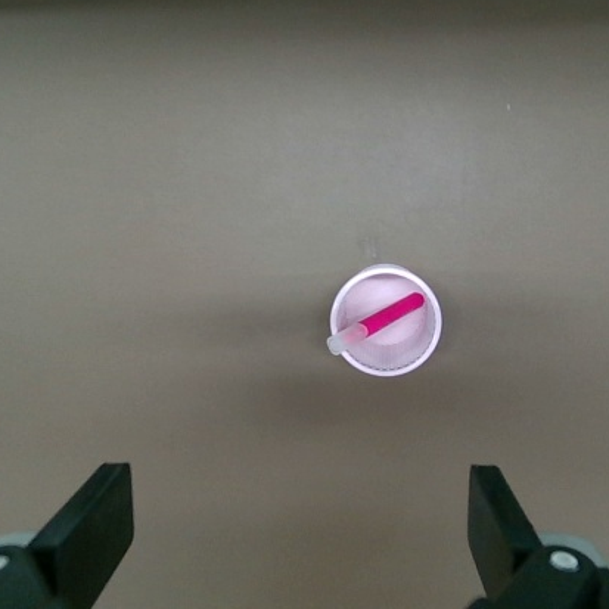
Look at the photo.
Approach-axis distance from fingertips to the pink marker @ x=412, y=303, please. 35.2cm
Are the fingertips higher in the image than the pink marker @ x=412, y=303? no
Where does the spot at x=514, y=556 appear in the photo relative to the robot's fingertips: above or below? below
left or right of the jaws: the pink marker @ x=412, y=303 right
